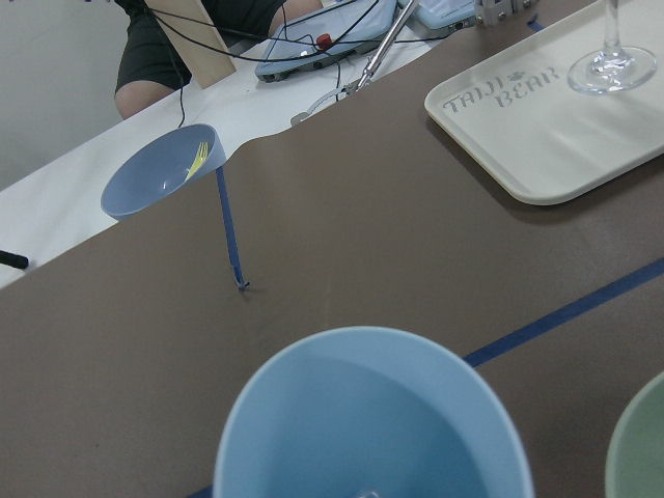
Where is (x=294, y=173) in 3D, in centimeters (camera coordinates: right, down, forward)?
(-4.2, -8.5, 52.9)

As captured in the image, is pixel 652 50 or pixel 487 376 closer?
pixel 487 376

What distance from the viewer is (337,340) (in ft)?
0.605

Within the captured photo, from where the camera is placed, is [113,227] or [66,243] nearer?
[113,227]

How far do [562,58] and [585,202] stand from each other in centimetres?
19.8

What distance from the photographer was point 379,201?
439mm

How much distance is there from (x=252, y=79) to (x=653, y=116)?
0.821 meters

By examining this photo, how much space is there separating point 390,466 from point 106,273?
45.7 centimetres

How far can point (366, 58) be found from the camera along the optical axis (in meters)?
0.870

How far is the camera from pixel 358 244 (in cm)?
41.5

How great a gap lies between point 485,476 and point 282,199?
0.381 meters

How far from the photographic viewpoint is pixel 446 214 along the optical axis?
395mm

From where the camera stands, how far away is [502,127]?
43.6 centimetres

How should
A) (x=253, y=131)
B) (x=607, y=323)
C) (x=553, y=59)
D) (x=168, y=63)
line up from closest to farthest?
(x=607, y=323)
(x=553, y=59)
(x=253, y=131)
(x=168, y=63)

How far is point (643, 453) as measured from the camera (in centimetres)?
20.4

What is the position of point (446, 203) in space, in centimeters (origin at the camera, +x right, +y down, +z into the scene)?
(9.5, -4.0, 40.4)

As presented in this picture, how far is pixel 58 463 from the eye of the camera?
0.388 meters

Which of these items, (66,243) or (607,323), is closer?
(607,323)

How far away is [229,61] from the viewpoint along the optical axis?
1.087 m

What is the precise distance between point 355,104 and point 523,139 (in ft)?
0.735

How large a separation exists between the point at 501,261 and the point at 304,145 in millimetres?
296

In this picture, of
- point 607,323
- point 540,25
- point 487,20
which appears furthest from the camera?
point 487,20

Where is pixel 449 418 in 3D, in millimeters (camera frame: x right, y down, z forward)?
(43, 61, 175)
